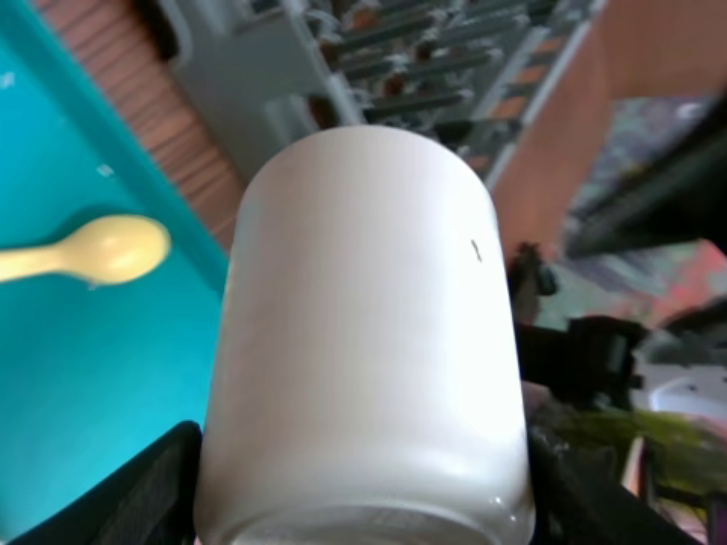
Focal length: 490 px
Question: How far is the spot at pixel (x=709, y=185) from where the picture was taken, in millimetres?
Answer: Approx. 146 millimetres.

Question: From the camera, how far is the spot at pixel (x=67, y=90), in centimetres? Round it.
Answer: Approx. 22 centimetres.

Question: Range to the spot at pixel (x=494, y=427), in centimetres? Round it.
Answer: Approx. 8 centimetres.

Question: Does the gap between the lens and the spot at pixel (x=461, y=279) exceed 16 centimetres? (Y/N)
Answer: N.

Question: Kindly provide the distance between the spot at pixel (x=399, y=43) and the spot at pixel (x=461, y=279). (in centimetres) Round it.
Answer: Approx. 27 centimetres.

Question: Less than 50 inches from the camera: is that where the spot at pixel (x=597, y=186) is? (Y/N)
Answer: Y.

